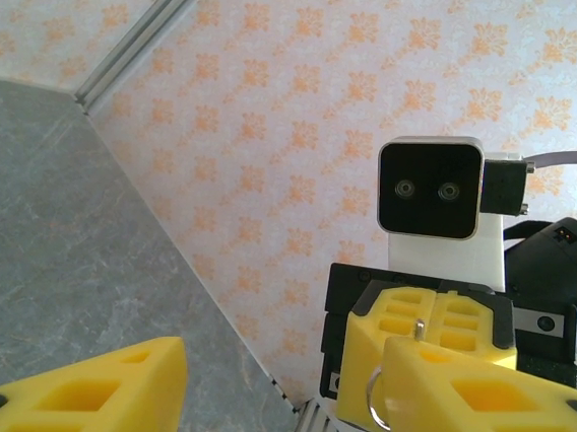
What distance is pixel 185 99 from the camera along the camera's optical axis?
0.740 m

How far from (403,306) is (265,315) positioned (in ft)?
2.063

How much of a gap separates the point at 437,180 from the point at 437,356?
10.4 cm

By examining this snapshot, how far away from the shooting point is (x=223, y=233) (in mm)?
751

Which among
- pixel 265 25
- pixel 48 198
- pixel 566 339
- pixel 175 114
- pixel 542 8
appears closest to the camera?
pixel 566 339

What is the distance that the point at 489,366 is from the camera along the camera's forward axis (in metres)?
0.076

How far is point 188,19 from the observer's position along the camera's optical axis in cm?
71.7

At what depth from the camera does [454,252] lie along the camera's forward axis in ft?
0.600

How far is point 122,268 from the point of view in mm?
551

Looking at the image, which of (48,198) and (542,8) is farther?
(542,8)

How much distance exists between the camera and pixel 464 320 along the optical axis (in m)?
0.134

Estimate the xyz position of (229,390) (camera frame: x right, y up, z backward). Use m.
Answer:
(-0.085, -0.251, -0.573)

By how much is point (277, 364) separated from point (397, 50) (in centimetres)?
58.8

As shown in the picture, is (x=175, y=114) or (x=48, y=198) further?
(x=175, y=114)

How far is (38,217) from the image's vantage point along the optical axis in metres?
0.486

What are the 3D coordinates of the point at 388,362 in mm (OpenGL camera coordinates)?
(22, -33, -90)

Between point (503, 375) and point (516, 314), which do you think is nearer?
point (503, 375)

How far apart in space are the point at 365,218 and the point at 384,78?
23.1 centimetres

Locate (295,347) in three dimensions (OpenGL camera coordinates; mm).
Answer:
(12, -241, -737)

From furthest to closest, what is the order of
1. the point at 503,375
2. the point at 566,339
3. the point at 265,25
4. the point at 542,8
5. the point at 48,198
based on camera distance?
the point at 265,25, the point at 542,8, the point at 48,198, the point at 566,339, the point at 503,375

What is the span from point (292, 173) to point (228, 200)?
0.132 meters

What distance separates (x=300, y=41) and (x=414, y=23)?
0.607 feet

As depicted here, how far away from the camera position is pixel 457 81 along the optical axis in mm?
615
